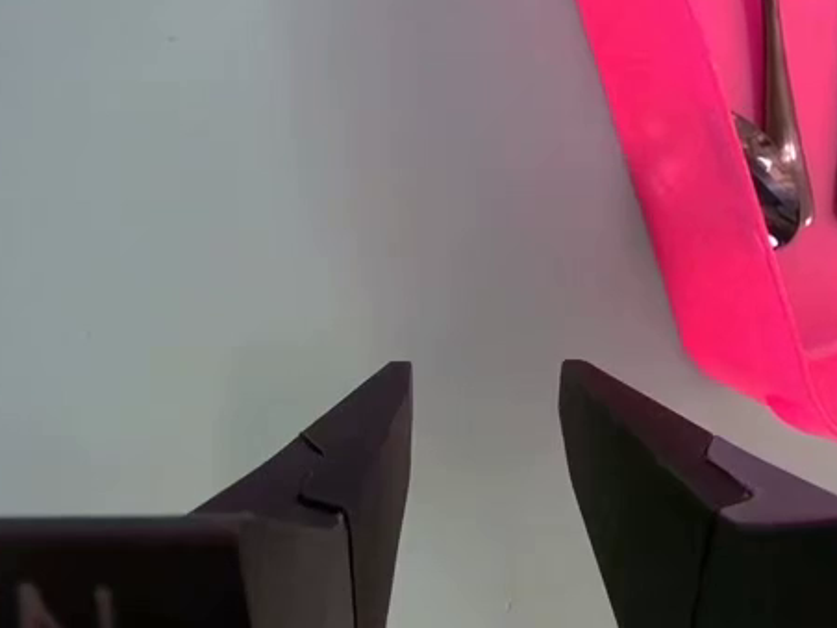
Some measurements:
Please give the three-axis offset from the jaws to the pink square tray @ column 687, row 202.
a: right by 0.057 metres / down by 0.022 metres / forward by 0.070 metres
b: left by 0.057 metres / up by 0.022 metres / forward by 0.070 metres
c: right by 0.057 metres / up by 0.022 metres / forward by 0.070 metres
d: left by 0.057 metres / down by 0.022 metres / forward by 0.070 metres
c
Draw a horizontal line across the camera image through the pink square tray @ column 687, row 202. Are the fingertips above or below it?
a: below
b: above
a
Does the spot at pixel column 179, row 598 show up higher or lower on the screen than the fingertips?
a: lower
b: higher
a
